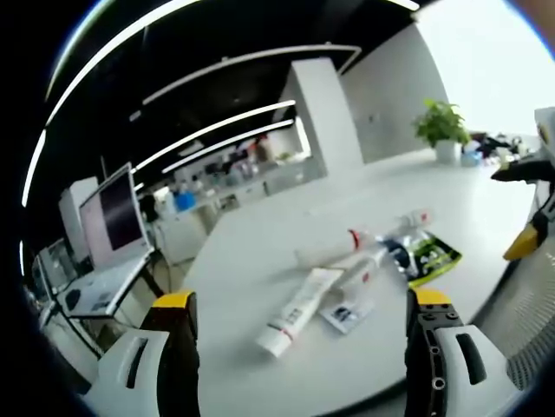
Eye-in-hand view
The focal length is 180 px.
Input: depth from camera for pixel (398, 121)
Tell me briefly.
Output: Approximately 86.9 inches.
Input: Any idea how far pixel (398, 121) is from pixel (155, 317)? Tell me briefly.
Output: My estimate is 120.7 inches.
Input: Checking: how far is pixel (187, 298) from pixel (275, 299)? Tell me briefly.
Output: Best guess: 9.4 inches.
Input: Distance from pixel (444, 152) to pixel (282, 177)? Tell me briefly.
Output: Roughly 43.7 inches in a straight line.
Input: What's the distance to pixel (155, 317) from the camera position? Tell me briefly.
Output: 2.5 inches, roughly.
